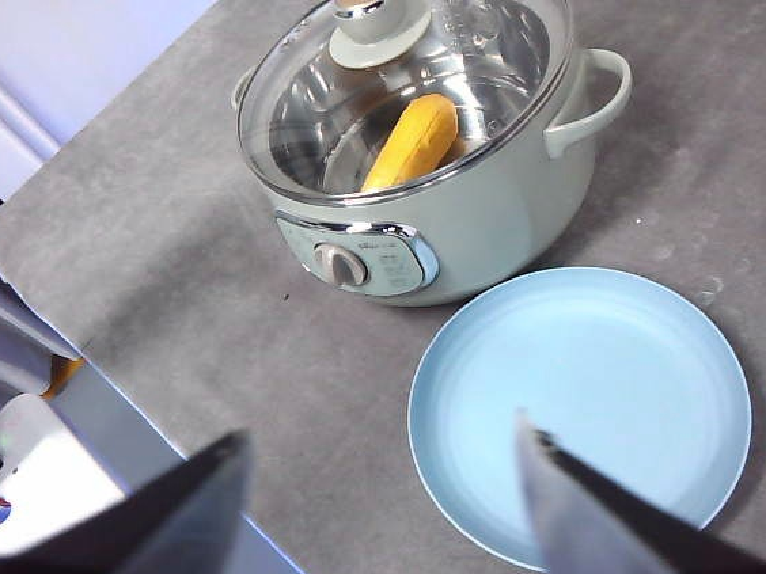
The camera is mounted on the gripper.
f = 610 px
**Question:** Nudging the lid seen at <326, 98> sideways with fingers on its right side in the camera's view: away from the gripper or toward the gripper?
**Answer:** away from the gripper

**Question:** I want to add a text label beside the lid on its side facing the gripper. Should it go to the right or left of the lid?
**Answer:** right

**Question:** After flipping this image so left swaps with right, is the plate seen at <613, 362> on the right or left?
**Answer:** left

